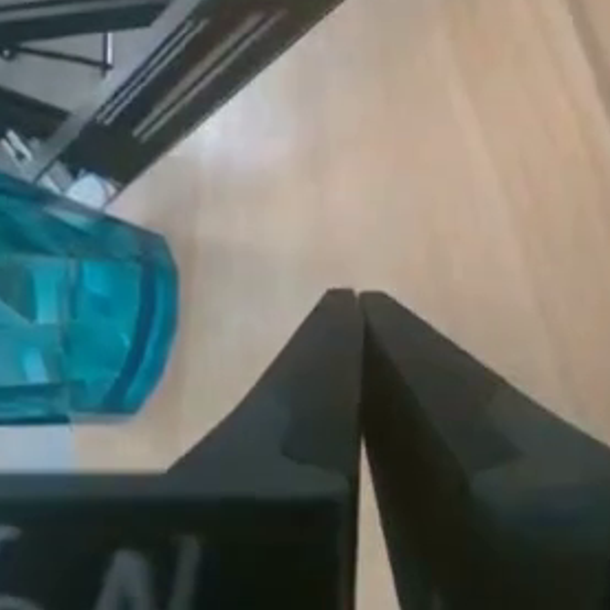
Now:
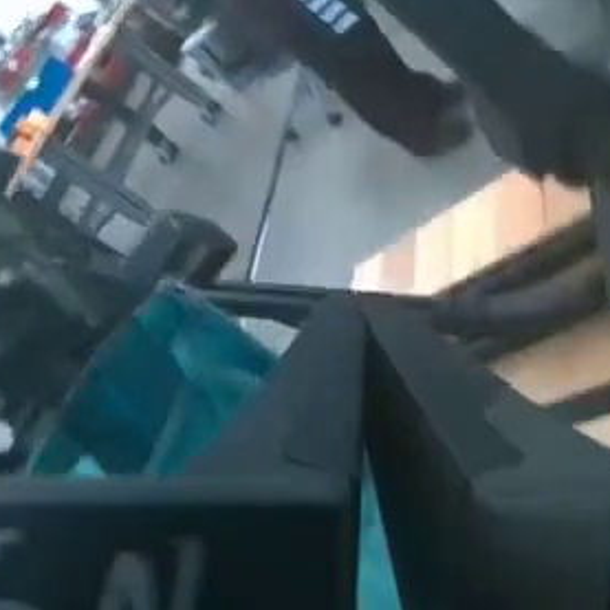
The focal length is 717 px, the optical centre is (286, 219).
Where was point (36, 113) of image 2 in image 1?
out of view
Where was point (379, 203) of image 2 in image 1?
out of view
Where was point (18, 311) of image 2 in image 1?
out of view
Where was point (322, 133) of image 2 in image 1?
out of view
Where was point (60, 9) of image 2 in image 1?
out of view
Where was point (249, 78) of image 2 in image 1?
out of view
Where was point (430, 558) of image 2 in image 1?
on the gripper
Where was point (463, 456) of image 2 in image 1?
on the gripper
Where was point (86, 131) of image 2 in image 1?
out of view
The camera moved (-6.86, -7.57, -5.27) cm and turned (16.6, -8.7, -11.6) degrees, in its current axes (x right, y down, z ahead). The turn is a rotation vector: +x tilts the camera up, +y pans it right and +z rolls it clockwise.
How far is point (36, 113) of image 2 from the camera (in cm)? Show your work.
In image 1: out of view, so can't triangulate
Estimated depth ≈ 439.1 cm
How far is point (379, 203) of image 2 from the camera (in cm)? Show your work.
In image 1: out of view, so can't triangulate
Estimated depth ≈ 261.7 cm
